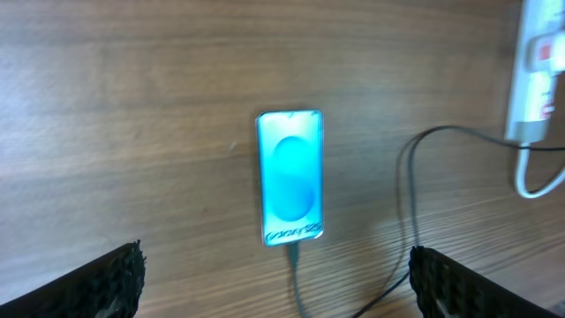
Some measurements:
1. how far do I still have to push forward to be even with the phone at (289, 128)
approx. 209 mm
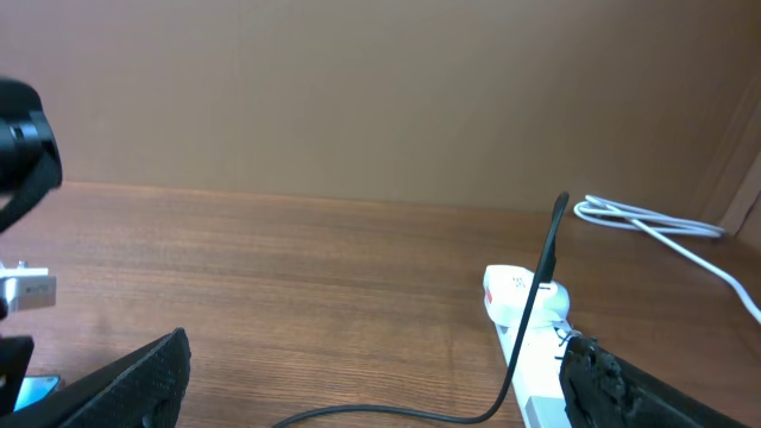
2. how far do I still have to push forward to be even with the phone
approx. 129 mm
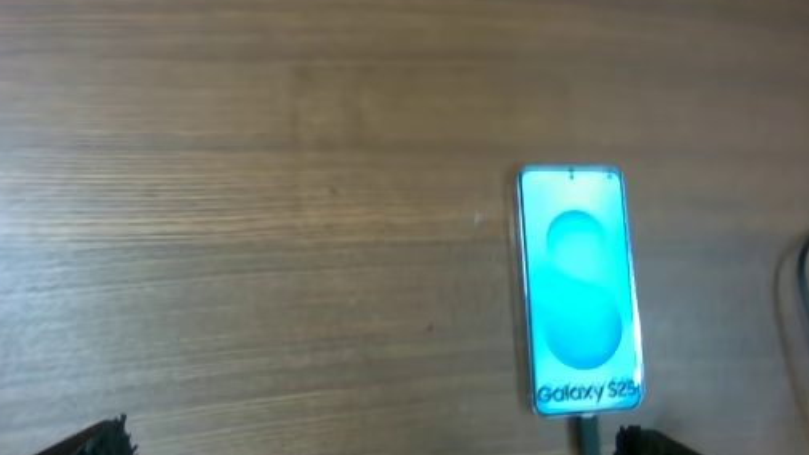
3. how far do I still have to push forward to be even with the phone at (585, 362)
approx. 178 mm
